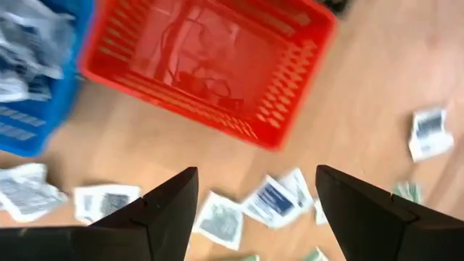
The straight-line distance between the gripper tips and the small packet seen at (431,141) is 27.2 centimetres.
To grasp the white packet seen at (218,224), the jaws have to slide left.
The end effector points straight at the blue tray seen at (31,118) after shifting 17.4 centimetres to the left and 0.2 centimetres up.
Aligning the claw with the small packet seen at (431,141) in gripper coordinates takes 21.9 centimetres to the right and 4.6 centimetres down.
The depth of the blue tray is 18.7 centimetres.
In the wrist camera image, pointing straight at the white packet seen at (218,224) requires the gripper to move down.
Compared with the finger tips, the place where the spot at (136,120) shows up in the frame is higher.
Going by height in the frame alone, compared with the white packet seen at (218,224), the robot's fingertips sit higher.
